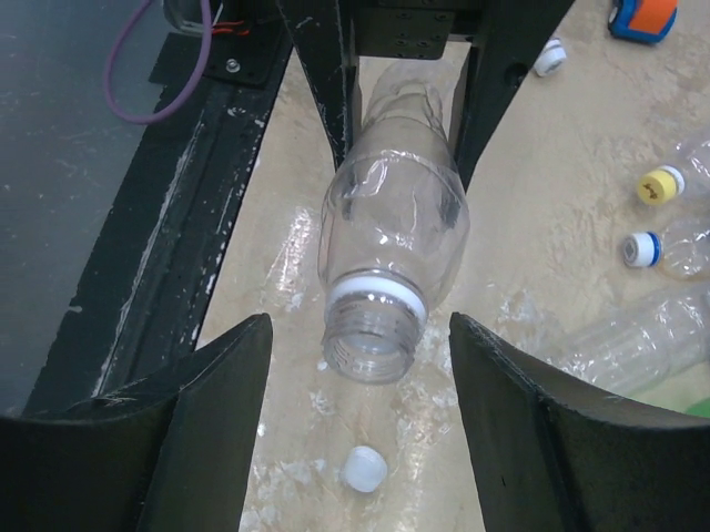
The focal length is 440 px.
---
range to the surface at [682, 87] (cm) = 46
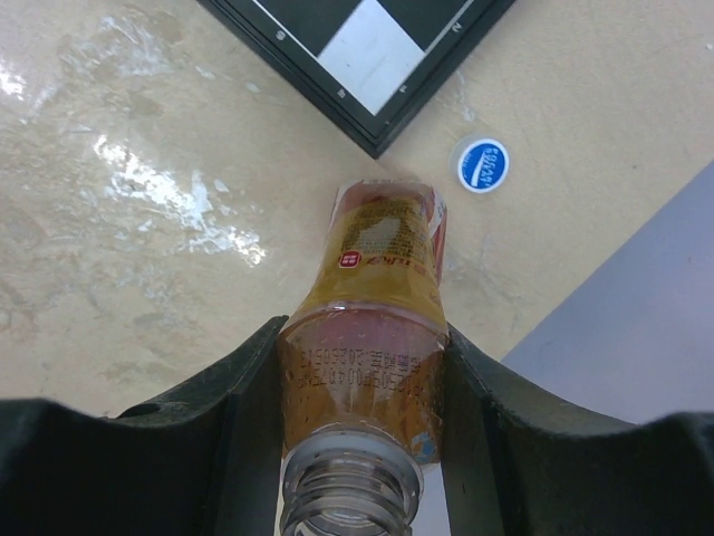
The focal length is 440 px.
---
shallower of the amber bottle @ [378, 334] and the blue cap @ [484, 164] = amber bottle
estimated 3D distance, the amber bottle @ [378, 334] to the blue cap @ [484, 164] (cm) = 15
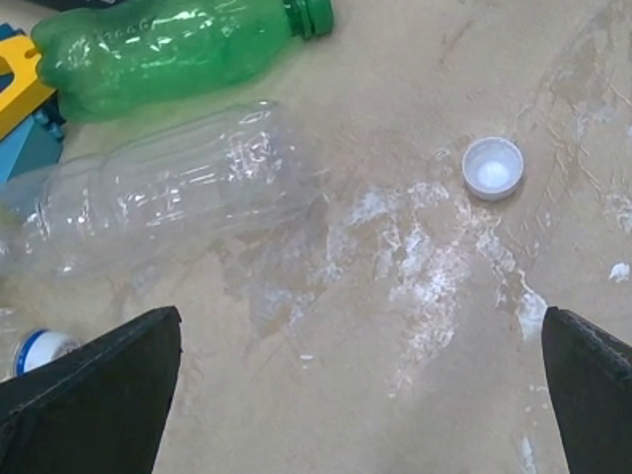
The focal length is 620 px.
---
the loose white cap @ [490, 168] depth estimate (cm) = 31
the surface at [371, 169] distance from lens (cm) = 34
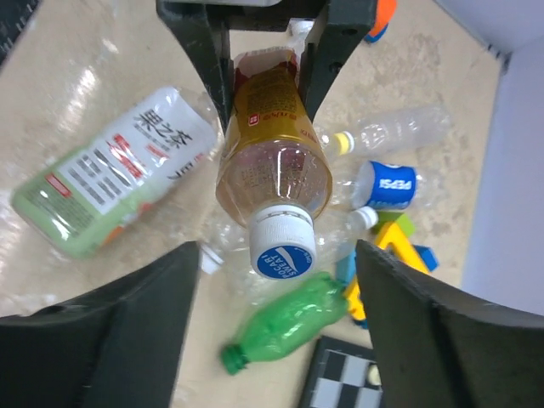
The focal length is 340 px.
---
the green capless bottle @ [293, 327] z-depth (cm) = 38
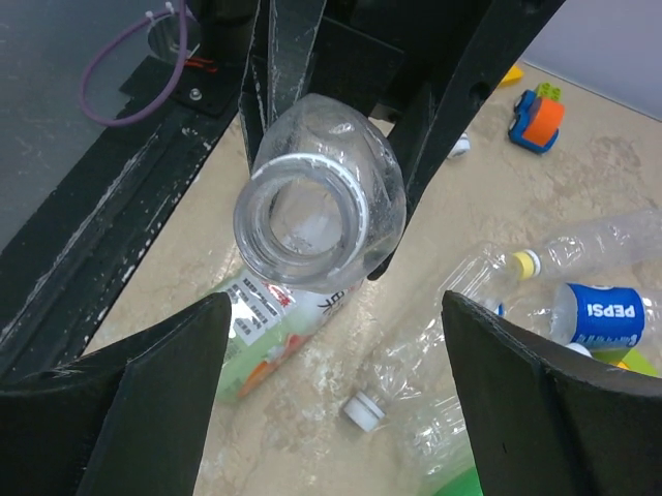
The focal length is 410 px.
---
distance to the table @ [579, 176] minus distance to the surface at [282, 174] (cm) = 46
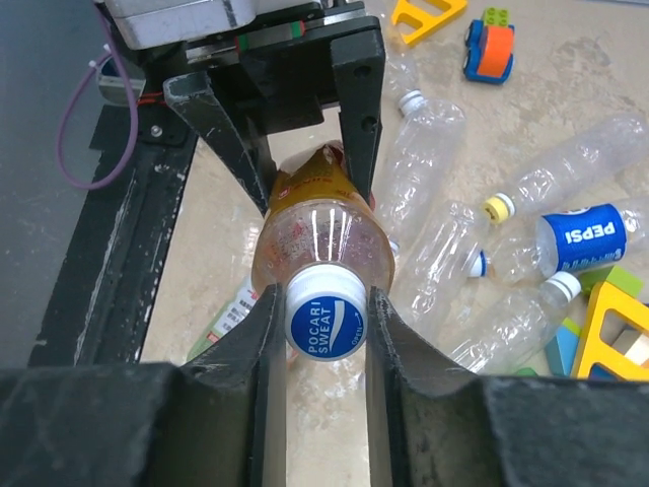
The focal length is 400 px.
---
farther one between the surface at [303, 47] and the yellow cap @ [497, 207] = yellow cap @ [497, 207]
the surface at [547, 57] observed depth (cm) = 55
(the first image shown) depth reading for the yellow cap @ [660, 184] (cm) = 37
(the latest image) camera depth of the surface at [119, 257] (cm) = 45
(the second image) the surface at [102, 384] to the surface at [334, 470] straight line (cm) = 23
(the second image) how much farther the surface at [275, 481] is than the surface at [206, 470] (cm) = 4
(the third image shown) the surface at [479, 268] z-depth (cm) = 31
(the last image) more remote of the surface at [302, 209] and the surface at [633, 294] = surface at [633, 294]
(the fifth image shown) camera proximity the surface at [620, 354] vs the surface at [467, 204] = surface at [620, 354]
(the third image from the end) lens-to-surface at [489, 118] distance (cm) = 66
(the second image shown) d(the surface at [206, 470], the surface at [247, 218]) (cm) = 19
